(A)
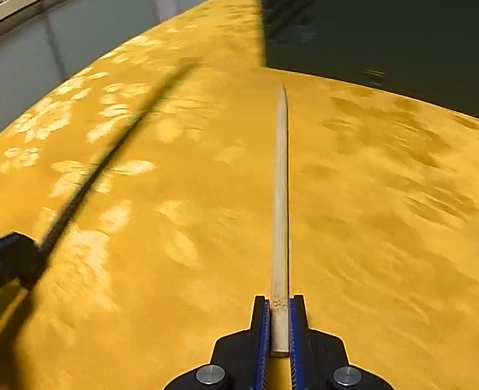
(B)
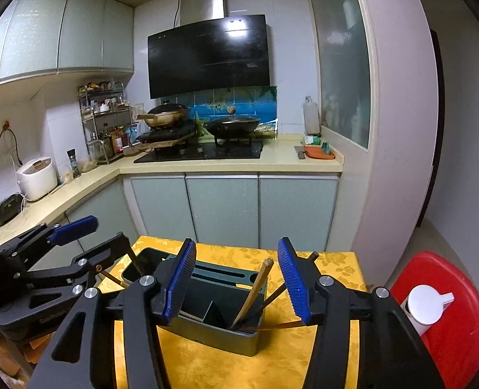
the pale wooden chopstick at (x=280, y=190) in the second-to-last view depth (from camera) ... 6.9 inches
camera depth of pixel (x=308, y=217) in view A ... 6.4 inches
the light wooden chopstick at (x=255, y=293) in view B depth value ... 6.3 inches
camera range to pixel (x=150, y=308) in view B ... 2.4 inches
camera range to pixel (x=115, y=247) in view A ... 6.4 inches
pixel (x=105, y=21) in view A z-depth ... 34.3 inches
